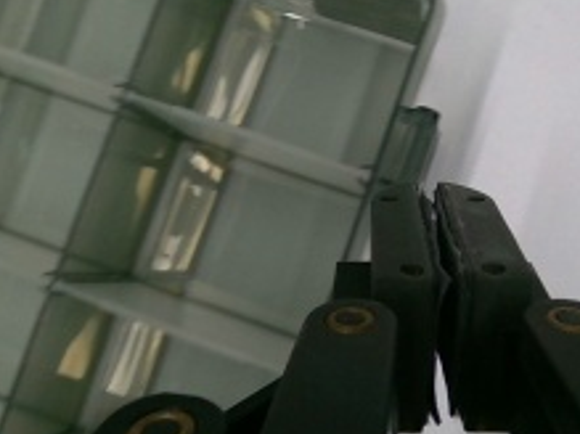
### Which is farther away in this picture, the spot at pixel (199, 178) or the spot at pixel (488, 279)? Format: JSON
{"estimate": "spot at pixel (199, 178)"}

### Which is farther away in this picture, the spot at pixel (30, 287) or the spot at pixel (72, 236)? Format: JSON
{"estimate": "spot at pixel (30, 287)"}

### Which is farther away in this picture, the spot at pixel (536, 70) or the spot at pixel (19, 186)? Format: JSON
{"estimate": "spot at pixel (19, 186)"}

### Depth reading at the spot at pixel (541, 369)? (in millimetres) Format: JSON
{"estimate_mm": 62}

